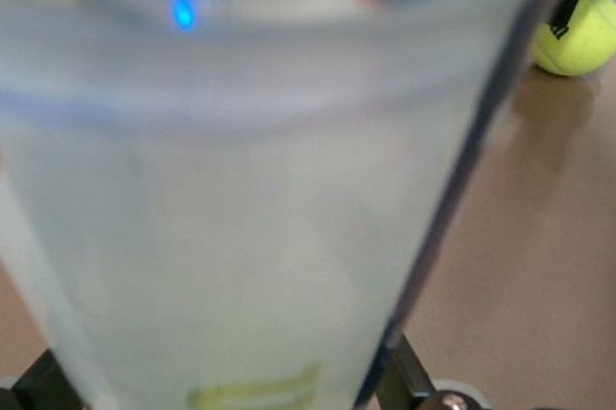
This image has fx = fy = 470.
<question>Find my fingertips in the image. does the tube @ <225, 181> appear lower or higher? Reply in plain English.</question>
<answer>The tube @ <225, 181> is higher in the image.</answer>
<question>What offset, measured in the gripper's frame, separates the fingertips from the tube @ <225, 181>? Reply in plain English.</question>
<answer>It's 8 millimeters left, 54 millimeters up and 53 millimeters forward.</answer>
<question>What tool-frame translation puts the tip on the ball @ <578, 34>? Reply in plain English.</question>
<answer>Move 259 millimeters right, 153 millimeters up and 222 millimeters forward.</answer>
